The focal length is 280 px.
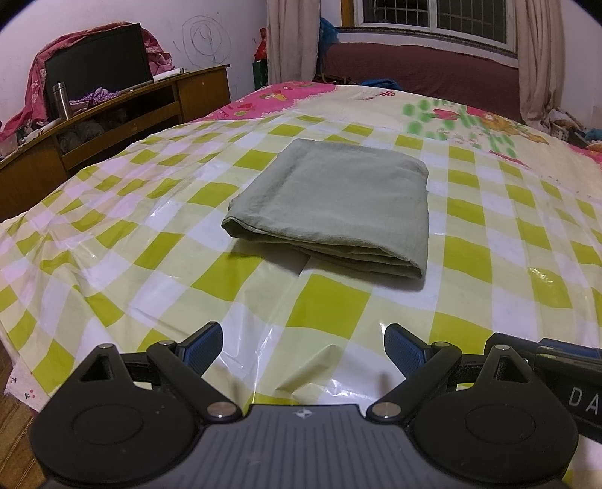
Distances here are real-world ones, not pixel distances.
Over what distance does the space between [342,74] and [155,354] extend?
228.7 centimetres

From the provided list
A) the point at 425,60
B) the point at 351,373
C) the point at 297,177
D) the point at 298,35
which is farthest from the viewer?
the point at 298,35

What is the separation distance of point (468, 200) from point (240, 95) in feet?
7.362

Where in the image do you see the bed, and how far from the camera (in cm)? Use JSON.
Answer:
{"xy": [113, 240], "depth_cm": 32.0}

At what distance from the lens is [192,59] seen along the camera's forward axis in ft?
4.830

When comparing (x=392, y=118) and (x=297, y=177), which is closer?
(x=297, y=177)

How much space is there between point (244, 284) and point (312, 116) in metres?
0.498

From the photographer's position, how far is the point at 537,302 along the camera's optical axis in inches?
8.01

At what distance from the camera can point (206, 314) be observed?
0.222 metres

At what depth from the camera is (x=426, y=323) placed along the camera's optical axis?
0.652 ft

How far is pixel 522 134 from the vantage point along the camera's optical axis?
651 millimetres

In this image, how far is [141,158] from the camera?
0.532 m

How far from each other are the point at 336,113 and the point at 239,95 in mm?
1793

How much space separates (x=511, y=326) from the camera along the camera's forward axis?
18.9 centimetres

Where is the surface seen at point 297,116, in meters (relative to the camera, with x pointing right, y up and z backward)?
(-0.013, 0.326, -0.571)

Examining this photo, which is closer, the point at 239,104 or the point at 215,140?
the point at 215,140

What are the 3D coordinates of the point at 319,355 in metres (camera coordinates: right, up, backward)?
(0.012, -0.065, -0.187)

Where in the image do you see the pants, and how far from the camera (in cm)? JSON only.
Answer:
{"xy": [339, 198], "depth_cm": 28.3}

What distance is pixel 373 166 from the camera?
0.318m
